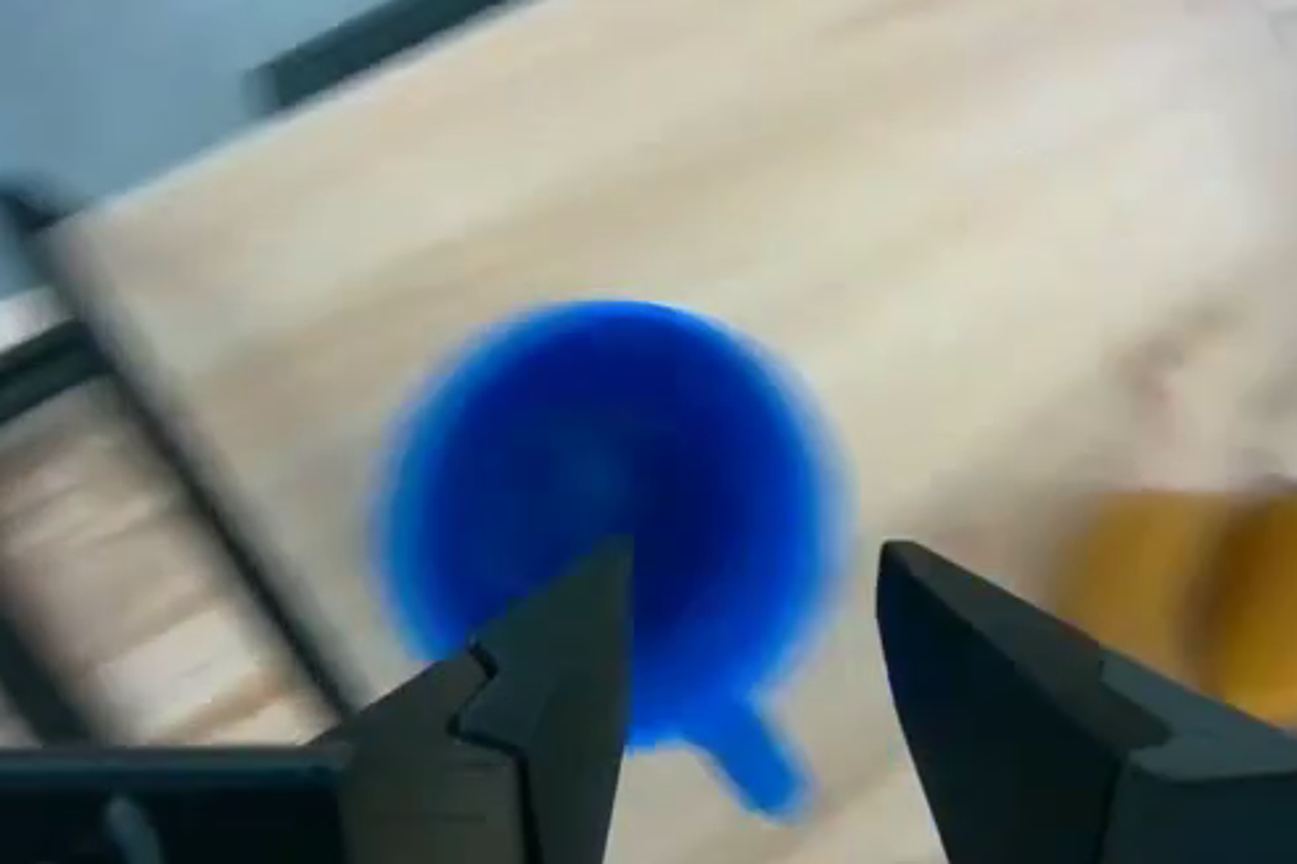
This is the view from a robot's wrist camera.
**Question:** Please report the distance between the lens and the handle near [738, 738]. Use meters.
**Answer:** The handle near [738, 738] lies at roughly 0.180 m from the camera.

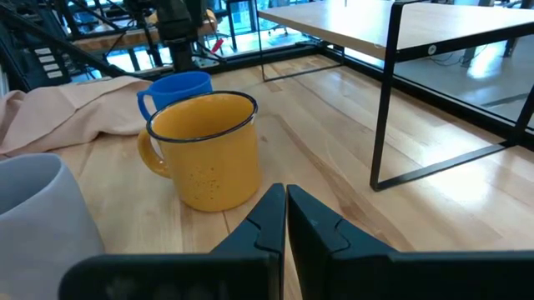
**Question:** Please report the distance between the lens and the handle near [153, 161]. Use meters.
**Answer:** The handle near [153, 161] lies at roughly 0.299 m from the camera.

